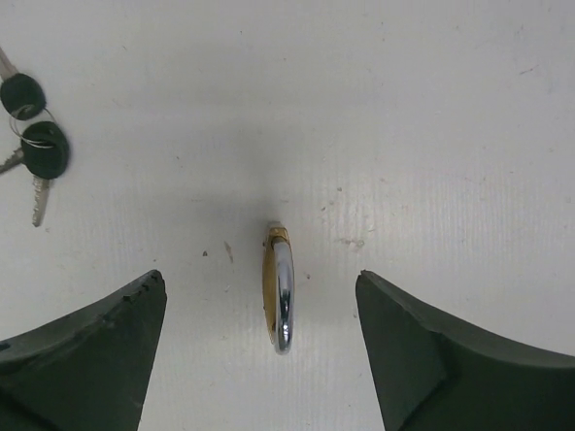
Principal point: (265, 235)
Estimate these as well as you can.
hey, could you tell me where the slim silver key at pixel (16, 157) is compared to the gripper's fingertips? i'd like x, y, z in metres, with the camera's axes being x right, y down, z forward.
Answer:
[-0.167, -0.070, 0.104]
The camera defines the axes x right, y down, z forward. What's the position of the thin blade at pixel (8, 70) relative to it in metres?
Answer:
[-0.170, -0.109, 0.247]
